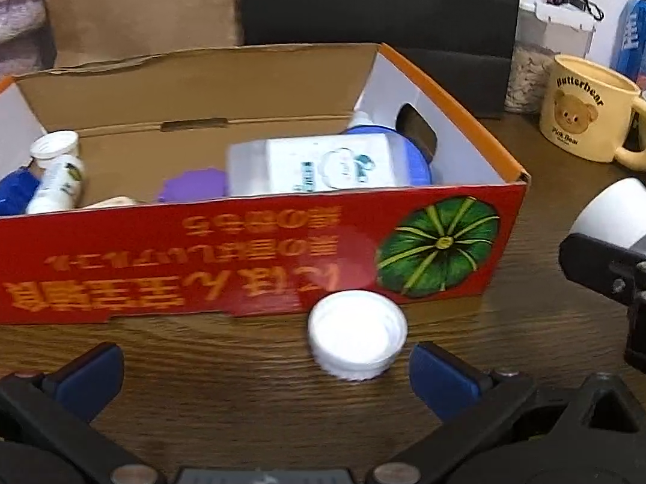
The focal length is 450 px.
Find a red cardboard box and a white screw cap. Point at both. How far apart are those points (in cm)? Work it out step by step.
Red cardboard box: pixel (192, 249), depth ≈ 18.0 cm
White screw cap: pixel (357, 336), depth ≈ 18.3 cm
Gap across the image ≈ 7.8 cm
Depth gap = 18.3 - 18.0 = 0.3 cm
Total distance = √(gap across the image² + depth gap²) = √(7.8² + 0.3²) = 7.8 cm
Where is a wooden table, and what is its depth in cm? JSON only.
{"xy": [210, 375], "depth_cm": 18.8}
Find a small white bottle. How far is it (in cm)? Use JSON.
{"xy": [57, 183], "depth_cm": 26.4}
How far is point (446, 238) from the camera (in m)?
0.19
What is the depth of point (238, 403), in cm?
17.6
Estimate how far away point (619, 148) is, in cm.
32.9
